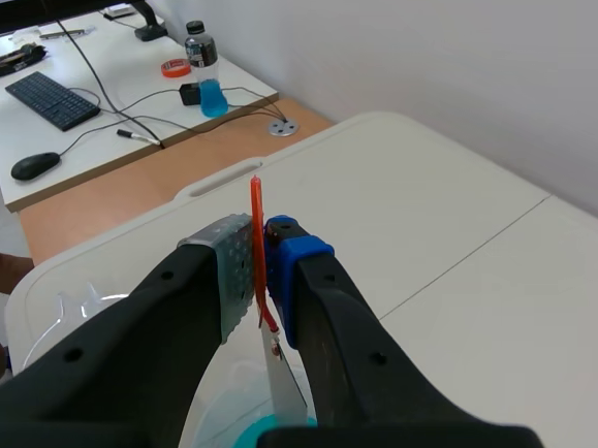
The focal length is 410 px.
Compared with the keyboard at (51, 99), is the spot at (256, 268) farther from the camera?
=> No.
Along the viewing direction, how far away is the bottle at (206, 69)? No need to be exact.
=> 94 cm.
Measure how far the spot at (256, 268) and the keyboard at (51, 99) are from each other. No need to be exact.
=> It comes to 125 cm.
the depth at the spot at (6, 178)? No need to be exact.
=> Approximately 89 cm.
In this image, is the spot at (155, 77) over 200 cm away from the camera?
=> No.
